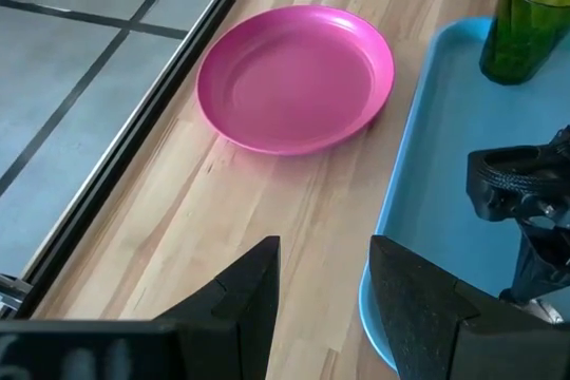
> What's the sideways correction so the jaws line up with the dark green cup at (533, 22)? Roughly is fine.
right: 9 inches
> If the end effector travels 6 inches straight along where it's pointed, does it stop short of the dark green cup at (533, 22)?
yes
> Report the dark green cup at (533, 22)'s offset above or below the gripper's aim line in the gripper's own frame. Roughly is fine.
up: 4 inches
